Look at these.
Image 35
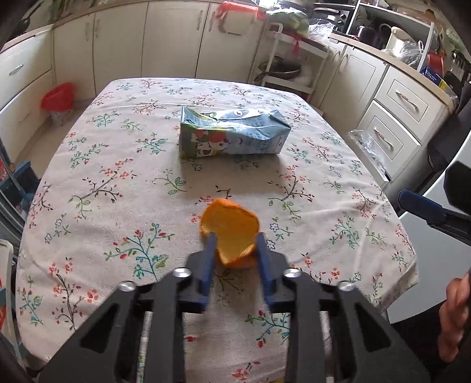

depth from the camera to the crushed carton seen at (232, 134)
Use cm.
around 17.7 cm
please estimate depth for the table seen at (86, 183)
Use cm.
around 13.8 cm
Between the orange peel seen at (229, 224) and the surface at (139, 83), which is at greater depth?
the surface at (139, 83)
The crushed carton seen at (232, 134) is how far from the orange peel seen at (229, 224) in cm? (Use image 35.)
around 9.6 cm
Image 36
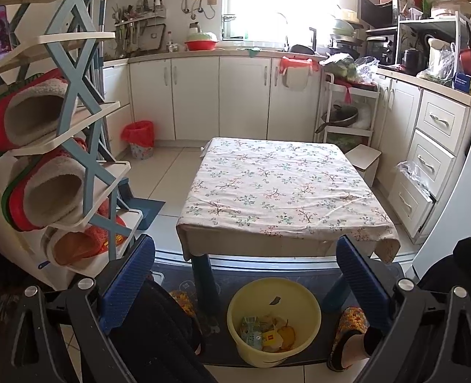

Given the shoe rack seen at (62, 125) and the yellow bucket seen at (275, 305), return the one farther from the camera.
the yellow bucket
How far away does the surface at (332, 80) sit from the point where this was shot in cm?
around 118.3 cm
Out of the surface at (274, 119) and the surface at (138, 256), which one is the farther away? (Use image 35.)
the surface at (274, 119)
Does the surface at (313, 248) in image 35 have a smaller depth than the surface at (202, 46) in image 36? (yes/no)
yes
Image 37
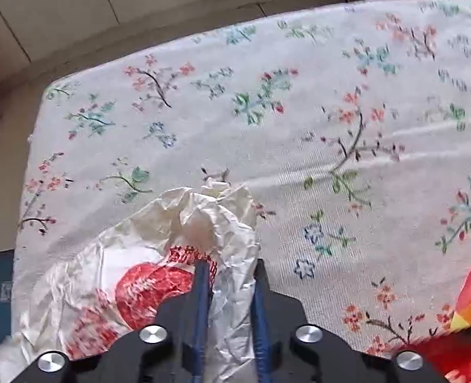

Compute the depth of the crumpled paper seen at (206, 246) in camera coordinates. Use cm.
around 12.6 cm
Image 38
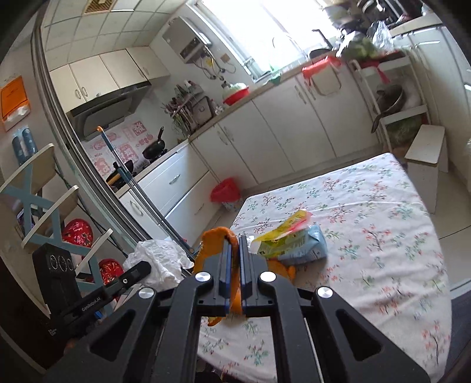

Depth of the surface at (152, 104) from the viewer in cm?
around 196.7 cm
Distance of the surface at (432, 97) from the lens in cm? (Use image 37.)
around 18.3 cm
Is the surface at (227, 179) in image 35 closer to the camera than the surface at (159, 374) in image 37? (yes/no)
no
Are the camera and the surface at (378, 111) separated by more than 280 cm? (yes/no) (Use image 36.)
no
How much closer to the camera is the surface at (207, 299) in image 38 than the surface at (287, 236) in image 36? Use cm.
37.2 cm
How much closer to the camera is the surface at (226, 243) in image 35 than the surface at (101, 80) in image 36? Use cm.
55.8 cm
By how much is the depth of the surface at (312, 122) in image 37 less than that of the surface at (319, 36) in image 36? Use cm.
142.9 cm
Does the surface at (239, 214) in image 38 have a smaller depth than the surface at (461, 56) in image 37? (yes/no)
no
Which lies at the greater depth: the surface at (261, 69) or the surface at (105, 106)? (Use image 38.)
the surface at (261, 69)
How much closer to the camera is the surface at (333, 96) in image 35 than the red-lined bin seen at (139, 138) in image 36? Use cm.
69.1 cm
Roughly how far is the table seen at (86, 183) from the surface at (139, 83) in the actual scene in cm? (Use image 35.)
around 27.6 cm
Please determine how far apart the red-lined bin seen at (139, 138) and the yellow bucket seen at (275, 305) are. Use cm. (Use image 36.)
around 145.9 cm
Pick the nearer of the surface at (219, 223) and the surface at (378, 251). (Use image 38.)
the surface at (378, 251)
